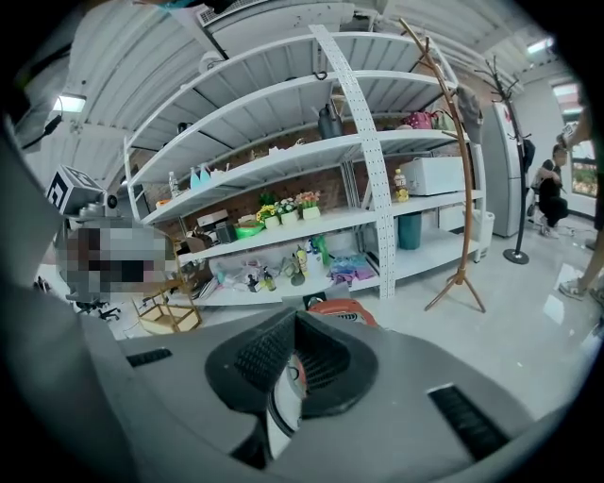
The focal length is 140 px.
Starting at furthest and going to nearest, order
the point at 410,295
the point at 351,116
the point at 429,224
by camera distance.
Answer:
the point at 429,224 → the point at 351,116 → the point at 410,295

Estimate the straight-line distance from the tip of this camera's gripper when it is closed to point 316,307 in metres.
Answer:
0.348

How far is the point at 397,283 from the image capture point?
0.969m

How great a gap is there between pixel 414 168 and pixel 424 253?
2.107 feet

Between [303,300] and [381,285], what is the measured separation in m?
0.614

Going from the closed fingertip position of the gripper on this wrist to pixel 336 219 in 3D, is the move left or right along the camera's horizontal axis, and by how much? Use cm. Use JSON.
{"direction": "right", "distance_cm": 21.4}

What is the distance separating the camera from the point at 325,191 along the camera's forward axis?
1336 mm

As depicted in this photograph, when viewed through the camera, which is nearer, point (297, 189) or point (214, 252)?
point (214, 252)

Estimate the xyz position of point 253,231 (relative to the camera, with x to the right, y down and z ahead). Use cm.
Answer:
(-31.1, -7.0, 94.6)

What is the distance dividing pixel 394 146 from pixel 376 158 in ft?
1.834

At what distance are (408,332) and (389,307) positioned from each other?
22.1cm

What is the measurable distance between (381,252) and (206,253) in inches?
45.22

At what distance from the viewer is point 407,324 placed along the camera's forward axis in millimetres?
624

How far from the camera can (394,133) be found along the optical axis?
57.9 centimetres

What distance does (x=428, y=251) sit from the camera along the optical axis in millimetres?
911

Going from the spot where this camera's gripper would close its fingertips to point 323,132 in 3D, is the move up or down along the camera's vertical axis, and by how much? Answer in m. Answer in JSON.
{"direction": "up", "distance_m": 0.668}

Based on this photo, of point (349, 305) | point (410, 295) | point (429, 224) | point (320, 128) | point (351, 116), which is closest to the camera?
point (349, 305)

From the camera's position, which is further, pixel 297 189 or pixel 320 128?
pixel 297 189

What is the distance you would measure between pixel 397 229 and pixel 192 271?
1.923m

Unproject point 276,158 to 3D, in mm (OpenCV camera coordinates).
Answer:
(-115, -440, 680)

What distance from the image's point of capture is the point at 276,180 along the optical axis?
4.153ft

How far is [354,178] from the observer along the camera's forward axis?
118.2 cm

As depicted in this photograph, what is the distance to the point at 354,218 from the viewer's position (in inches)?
29.25

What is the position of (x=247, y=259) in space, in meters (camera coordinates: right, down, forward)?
(-0.593, 0.209, 1.592)

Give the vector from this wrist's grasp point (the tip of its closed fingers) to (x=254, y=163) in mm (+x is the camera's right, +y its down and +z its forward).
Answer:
(-234, -477, 591)

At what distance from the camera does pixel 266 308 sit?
3.644 feet

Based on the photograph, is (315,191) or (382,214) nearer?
(382,214)
